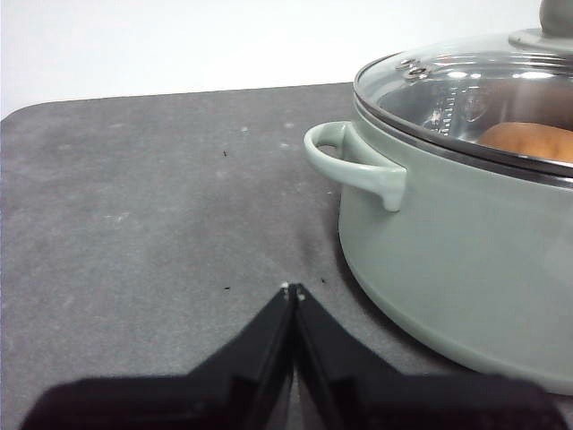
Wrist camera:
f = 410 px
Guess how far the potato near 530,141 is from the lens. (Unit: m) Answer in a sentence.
The camera is separated from the potato near 530,141 by 0.271 m.
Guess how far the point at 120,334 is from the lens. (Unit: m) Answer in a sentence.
The camera is separated from the point at 120,334 by 0.274 m.
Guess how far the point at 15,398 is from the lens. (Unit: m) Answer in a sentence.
The camera is separated from the point at 15,398 by 0.236 m.
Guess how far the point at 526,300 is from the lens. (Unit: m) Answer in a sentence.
The camera is separated from the point at 526,300 by 0.184 m.
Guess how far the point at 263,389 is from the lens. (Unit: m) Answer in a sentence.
The camera is separated from the point at 263,389 by 0.079 m.
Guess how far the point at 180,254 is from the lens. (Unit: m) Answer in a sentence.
The camera is separated from the point at 180,254 by 0.345 m.
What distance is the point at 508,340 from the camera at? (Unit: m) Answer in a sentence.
Seen from the camera, the point at 508,340 lies at a depth of 0.198 m.
